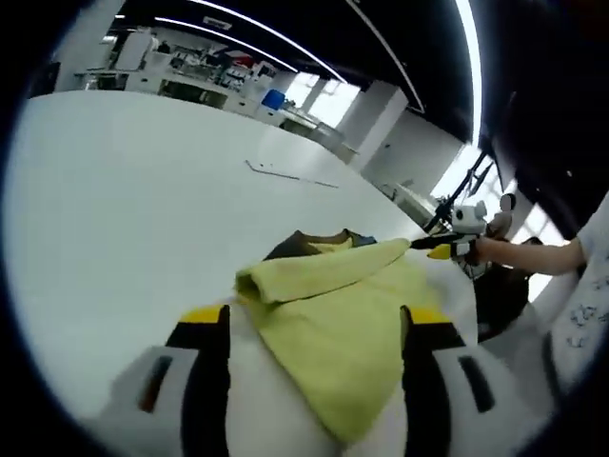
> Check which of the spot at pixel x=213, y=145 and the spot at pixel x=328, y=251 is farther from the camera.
spot at pixel x=213, y=145
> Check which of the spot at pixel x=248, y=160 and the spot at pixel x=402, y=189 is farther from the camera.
spot at pixel x=402, y=189
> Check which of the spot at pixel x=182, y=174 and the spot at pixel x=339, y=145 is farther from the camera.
spot at pixel x=339, y=145
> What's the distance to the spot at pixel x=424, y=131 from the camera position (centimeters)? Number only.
423.7
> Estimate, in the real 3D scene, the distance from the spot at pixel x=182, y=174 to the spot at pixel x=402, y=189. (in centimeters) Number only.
238.7
